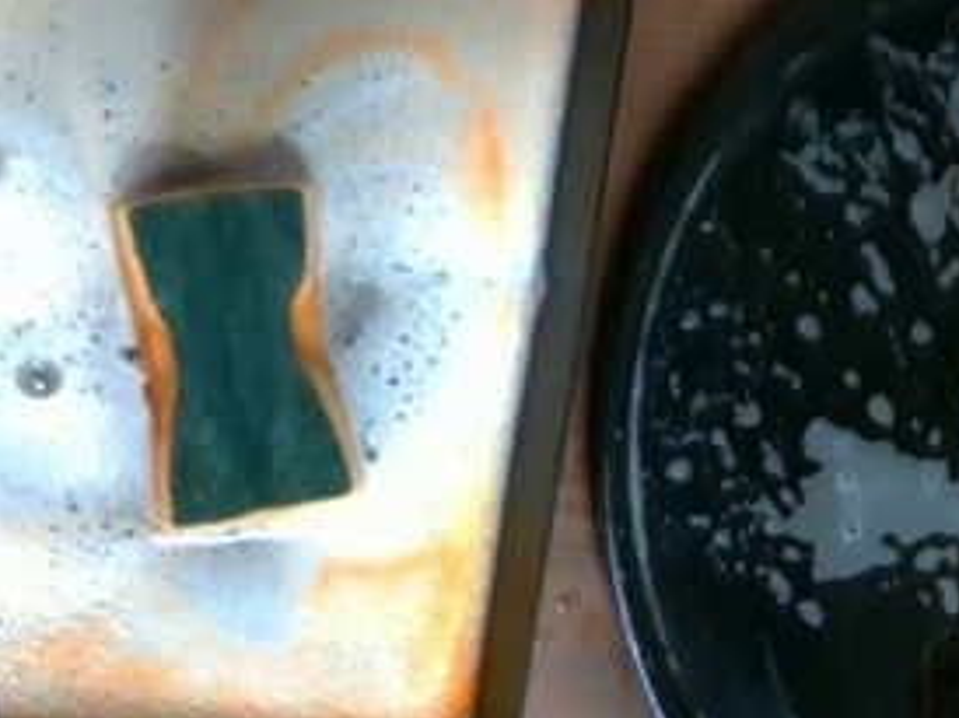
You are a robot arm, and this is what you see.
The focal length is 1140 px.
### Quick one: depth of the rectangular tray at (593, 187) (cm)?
Approx. 34.9 cm.

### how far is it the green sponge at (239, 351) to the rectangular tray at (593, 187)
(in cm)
Approx. 12.0 cm.

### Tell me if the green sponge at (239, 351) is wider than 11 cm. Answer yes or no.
No.

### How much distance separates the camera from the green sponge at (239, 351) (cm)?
Approx. 30.3 cm.

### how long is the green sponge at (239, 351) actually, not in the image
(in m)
Approx. 0.095 m.

